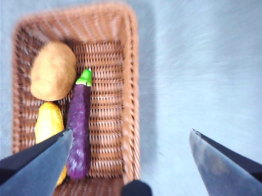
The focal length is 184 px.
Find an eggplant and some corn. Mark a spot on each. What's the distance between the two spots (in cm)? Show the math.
Eggplant: pixel (80, 126), depth ≈ 26.4 cm
Corn: pixel (48, 123), depth ≈ 27.3 cm
Offset across the image ≈ 4.9 cm
Depth offset = 27.3 - 26.4 = 0.9 cm
Straight-line distance = √(offset across the image² + depth offset²) = √(4.9² + 0.9²) = 5.0 cm
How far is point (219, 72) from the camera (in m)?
0.286
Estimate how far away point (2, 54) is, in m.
0.346
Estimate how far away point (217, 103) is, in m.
0.286
